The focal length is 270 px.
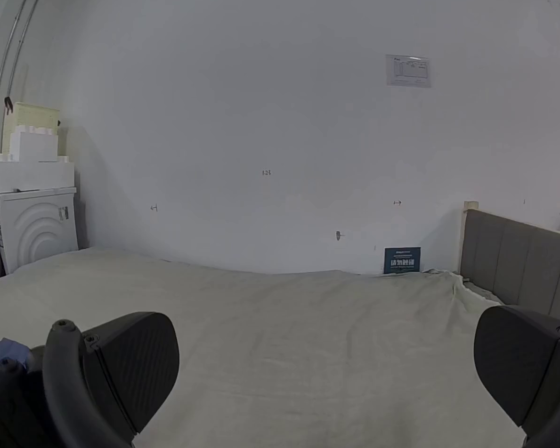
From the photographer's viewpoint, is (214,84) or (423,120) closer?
(423,120)

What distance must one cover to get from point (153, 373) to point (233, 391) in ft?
1.805

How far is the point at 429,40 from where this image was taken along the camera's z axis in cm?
95.1

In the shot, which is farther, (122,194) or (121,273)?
(122,194)

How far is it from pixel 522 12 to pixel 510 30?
22.5cm

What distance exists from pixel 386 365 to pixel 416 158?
91.6 centimetres

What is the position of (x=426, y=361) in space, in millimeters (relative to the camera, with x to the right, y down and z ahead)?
(336, 353, 540)

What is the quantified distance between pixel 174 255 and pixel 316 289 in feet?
2.641

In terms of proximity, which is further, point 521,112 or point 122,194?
point 122,194

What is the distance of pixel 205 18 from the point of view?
115.1 centimetres

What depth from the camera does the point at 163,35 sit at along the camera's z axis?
121.7 centimetres

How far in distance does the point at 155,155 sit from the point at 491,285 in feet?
5.419

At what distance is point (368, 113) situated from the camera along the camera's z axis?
1.093m

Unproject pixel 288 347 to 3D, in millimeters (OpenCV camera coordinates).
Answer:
(13, 331, 679)

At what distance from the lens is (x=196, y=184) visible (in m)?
1.318

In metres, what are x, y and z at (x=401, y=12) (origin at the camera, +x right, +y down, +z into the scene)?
(0.575, -1.052, 0.948)

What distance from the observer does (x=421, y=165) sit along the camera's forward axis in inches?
42.82

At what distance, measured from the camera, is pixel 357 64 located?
1056 mm

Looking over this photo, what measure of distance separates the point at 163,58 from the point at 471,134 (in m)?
1.710

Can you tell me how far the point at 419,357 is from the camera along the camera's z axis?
55.8 centimetres

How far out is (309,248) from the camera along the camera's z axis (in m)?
1.259
